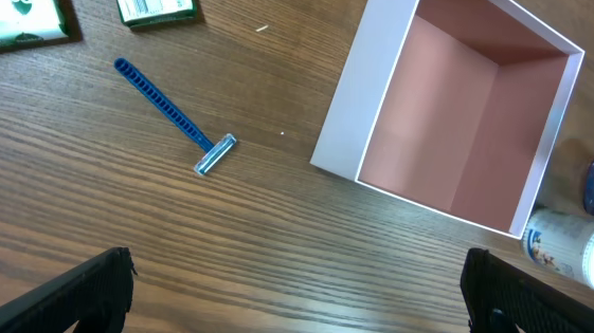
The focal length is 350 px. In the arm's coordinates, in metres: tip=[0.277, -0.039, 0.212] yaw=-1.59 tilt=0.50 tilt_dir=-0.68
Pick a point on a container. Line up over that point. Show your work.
Container: at (438, 133)
Spot straight below the gripper: (217, 163)
Offset right in the image ~ 0.244 m
Offset up in the image ~ 0.027 m
Image right, in the arm's axes = (cos(yaw), sin(yaw)) = (cos(-1.59), sin(-1.59)) = (-0.019, -1.000)
Image up, in the arm's axes = (-sin(yaw), cos(yaw)) = (1.000, -0.019)
Move = offset right * image right + offset up * image up = 0.244 * (-0.019, -1.000) + 0.027 * (1.000, -0.019) = (0.022, -0.245) m
Target = tip + move = (0.277, -0.039) + (0.022, -0.245) = (0.299, -0.284) m
Length of the move = sqrt(0.022**2 + (-0.245)**2) = 0.246 m
Lined up already (within 0.02 m)? 0.246 >= 0.02, so no
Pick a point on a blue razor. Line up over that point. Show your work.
Blue razor: at (215, 151)
Spot straight below the gripper: (217, 163)
Offset right in the image ~ -0.003 m
Offset up in the image ~ 0.012 m
Image right, in the arm's axes = (cos(yaw), sin(yaw)) = (cos(-1.59), sin(-1.59)) = (-0.019, -1.000)
Image up, in the arm's axes = (-sin(yaw), cos(yaw)) = (1.000, -0.019)
Move = offset right * image right + offset up * image up = -0.003 * (-0.019, -1.000) + 0.012 * (1.000, -0.019) = (0.012, 0.003) m
Target = tip + move = (0.277, -0.039) + (0.012, 0.003) = (0.289, -0.036) m
Length of the move = sqrt(0.012**2 + 0.003**2) = 0.012 m
Lined up already (within 0.02 m)? 0.012 < 0.02, so yes
